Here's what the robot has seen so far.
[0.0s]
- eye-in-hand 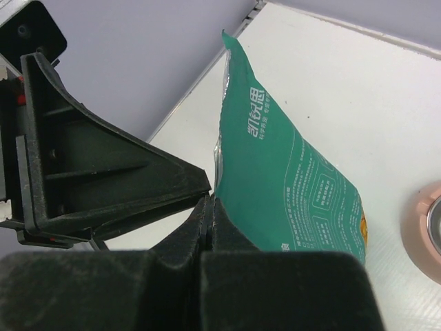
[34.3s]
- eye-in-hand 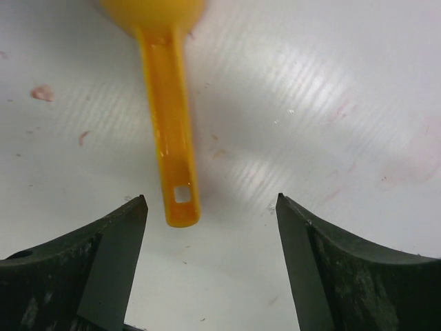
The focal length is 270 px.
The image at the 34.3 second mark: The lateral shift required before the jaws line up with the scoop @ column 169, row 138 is 27 mm left.
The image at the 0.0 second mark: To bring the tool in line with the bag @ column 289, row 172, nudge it right.
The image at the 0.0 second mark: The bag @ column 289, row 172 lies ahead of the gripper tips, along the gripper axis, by 48 mm.
